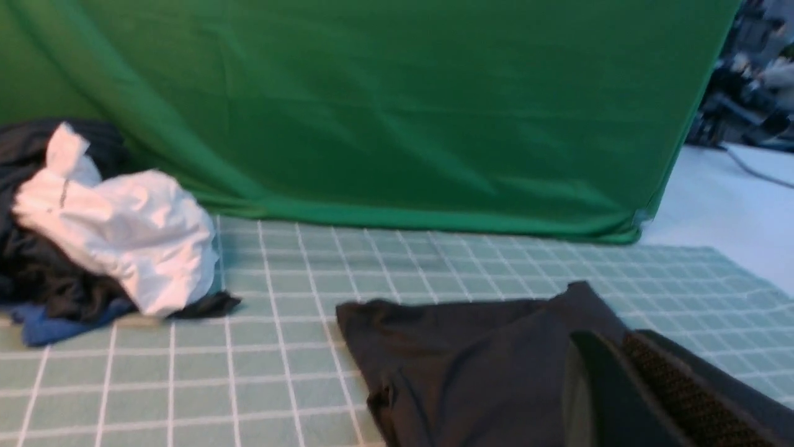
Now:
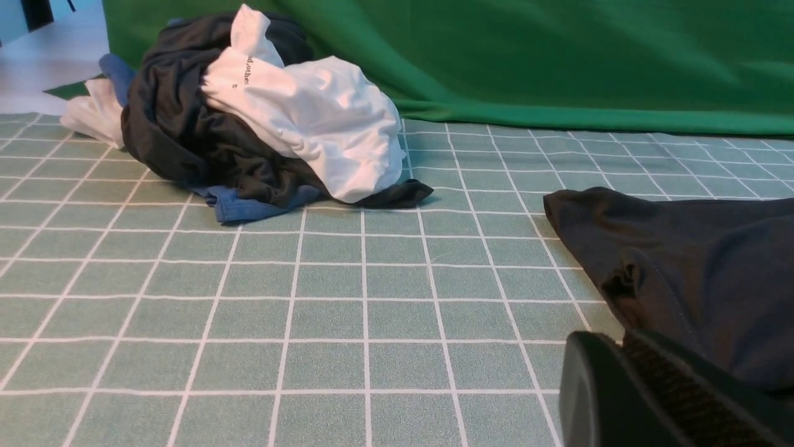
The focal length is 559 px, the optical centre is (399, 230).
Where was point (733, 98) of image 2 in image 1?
[492, 204]
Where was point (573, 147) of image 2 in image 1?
[367, 246]
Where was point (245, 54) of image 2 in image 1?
[62, 177]
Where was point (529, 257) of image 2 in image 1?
[319, 365]
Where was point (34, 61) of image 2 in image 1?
out of view
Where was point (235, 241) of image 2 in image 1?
[41, 366]
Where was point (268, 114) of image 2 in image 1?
[83, 237]
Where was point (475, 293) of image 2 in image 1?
[271, 407]
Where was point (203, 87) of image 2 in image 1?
[15, 207]
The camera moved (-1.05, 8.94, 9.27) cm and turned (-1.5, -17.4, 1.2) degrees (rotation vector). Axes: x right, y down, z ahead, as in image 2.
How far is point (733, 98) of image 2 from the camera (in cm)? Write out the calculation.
Same point in image 1: (492, 204)
Lens distortion: small
Without the rotation = (492, 204) rotated by (1.5, 17.4, -1.2) degrees = (681, 182)
Shift in y = 182 - 98 = 84 px
Pixels from centre = 182 - 230 = -48 px
Depth = (focal length * move down - pixels from centre * move ahead) / shift = (559 * 8.94 - (-48) * 9.27) / 84 = (4997.46 - (-444.96)) / 84 = 5442.42 / 84 = 64.8 cm
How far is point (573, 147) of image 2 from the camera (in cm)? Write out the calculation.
Same point in image 1: (367, 246)
Lens distortion: small
Without the rotation = (367, 246) rotated by (1.5, 17.4, -1.2) degrees = (540, 230)
Shift in y = 230 - 147 = 83 px
Pixels from centre = 230 - 230 = 0 px
Depth = (focal length * move down - pixels from centre * move ahead) / shift = (559 * 8.94 - 0 * 9.27) / 83 = (4997.46 - 0) / 83 = 4997.46 / 83 = 60.2 cm
